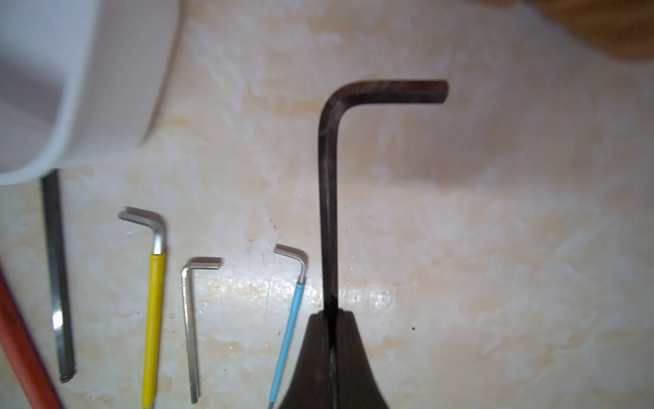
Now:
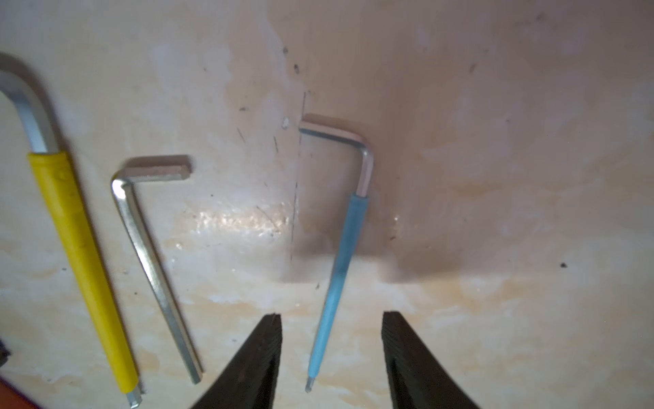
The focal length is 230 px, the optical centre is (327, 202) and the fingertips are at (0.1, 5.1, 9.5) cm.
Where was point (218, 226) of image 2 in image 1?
[229, 293]
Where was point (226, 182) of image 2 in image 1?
[237, 271]
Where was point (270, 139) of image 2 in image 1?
[261, 253]
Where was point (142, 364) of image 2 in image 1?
[160, 386]
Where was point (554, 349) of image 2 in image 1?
[427, 389]
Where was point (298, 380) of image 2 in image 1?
[262, 406]
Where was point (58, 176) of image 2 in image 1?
[159, 264]
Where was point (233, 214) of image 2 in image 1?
[238, 287]
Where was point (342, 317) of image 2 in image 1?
[292, 356]
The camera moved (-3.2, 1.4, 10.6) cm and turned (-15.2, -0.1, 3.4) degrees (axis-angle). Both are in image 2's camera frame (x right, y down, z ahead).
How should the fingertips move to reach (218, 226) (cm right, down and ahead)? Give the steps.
Same point in image 1: (229, 293)
Lens distortion: small, but non-square pixels can throw off triangulation
Estimated depth ≈ 10.1 cm
Right of the camera = (x - centre x) · depth / focal length = (218 - 327) · 10.1 / 230 = -4.8 cm
Down from the camera = (y - centre y) · depth / focal length = (226 - 202) · 10.1 / 230 = 1.1 cm
From the fingertips = (right, down, depth) - fingertips = (-4.8, 1.1, 10.1) - (0.1, 5.1, 9.5) = (-4.9, -4.0, 0.6) cm
If I closed now, would that point be between the fingertips? no
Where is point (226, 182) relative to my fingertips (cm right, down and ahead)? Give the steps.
Same point in image 1: (237, 271)
Lens distortion: small, but non-square pixels can throw off triangulation
Estimated depth ≈ 9.3 cm
Right of the camera = (x - centre x) · depth / focal length = (226 - 327) · 9.3 / 230 = -4.1 cm
Down from the camera = (y - centre y) · depth / focal length = (182 - 202) · 9.3 / 230 = -0.8 cm
From the fingertips = (right, down, depth) - fingertips = (-4.1, -0.8, 9.3) - (0.1, 5.1, 9.5) = (-4.2, -5.9, -0.2) cm
If I closed now, would that point be between the fingertips? no
